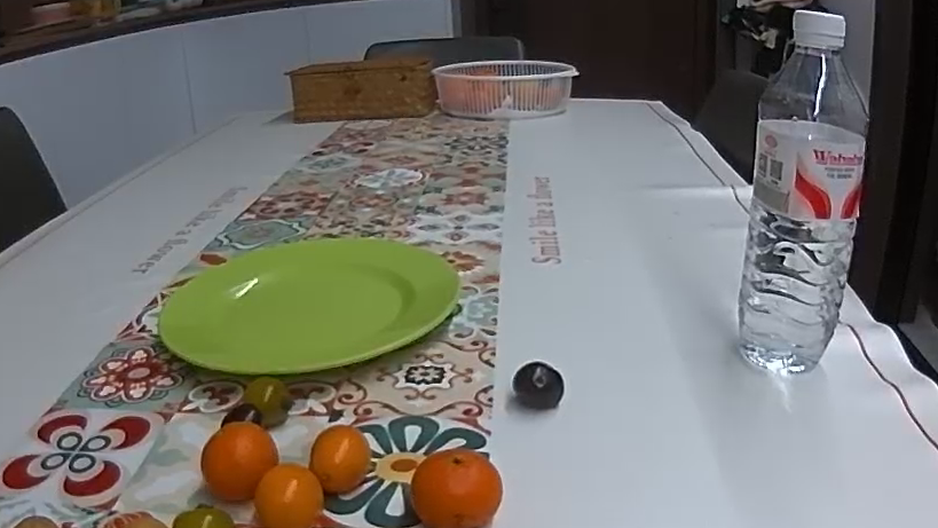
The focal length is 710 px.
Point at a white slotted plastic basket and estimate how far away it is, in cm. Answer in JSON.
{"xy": [472, 89], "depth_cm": 116.1}
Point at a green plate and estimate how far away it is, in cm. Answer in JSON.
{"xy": [332, 301], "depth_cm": 52.2}
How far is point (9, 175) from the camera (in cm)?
118.4
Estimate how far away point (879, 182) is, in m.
1.75
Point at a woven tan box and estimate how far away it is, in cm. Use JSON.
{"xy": [389, 84], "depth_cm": 119.2}
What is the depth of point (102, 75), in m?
1.63
